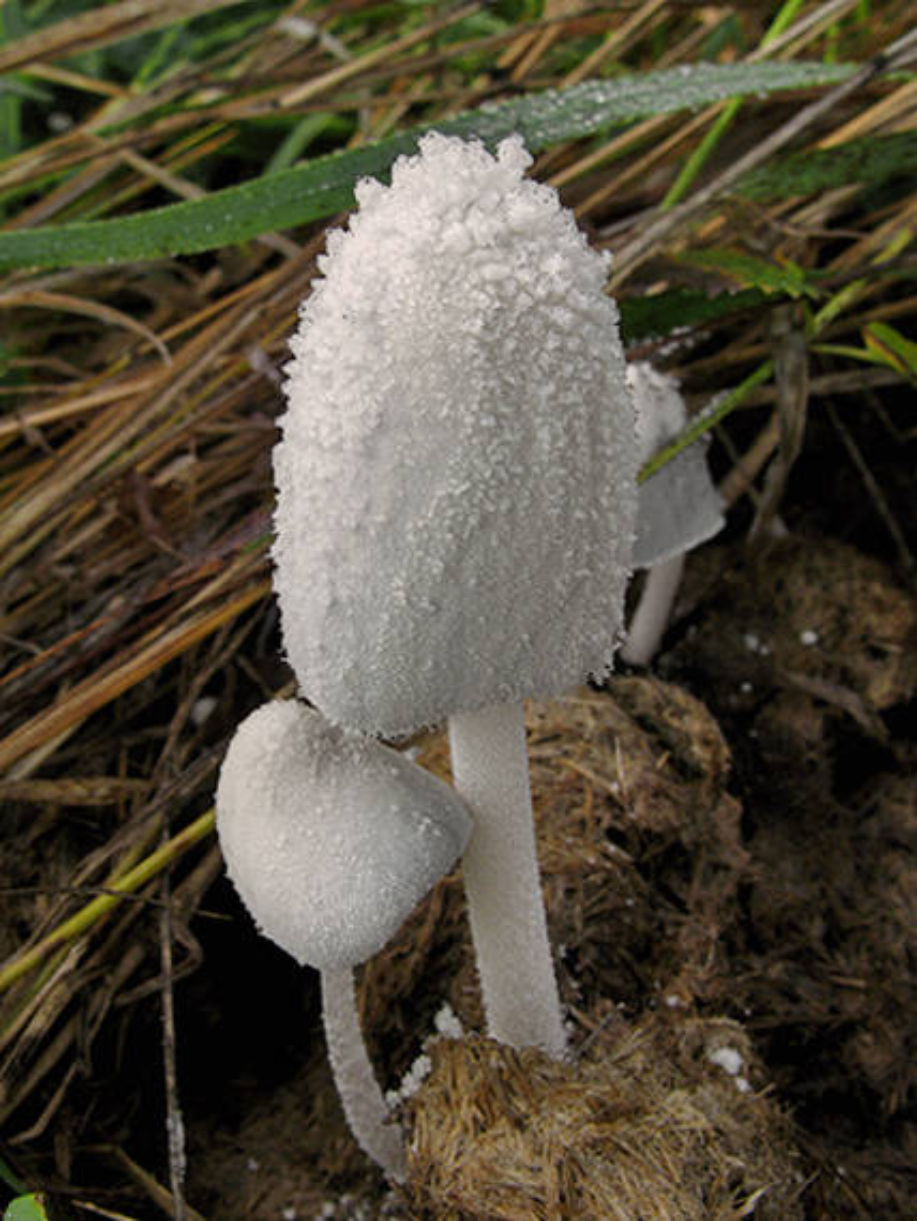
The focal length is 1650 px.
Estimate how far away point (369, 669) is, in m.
0.120
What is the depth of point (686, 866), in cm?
18.0
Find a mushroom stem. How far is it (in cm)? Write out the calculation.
Pixel: (504, 881)
Opposite edges: (483, 710), (525, 1044)
Span in the image = sqrt((525 - 483)^2 + (1044 - 710)^2) = 337 px
Real span ≈ 3.0 cm
Distance = focal length * real span / span in the image = 1650 * 3.0 / 337 = 14.7 cm
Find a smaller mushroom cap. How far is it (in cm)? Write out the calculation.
Pixel: (331, 834)
Opposite edges: (243, 722), (401, 922)
Span in the image = sqrt((401 - 243)^2 + (922 - 722)^2) = 255 px
Real span ≈ 2.1 cm
Distance = focal length * real span / span in the image = 1650 * 2.1 / 255 = 13.6 cm
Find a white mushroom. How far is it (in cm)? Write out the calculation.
Pixel: (461, 502)
Opposite edges: (442, 136), (493, 1035)
Span in the image = sqrt((493 - 442)^2 + (1035 - 136)^2) = 900 px
Real span ≈ 6.4 cm
Distance = focal length * real span / span in the image = 1650 * 6.4 / 900 = 11.7 cm
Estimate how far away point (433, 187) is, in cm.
11.7
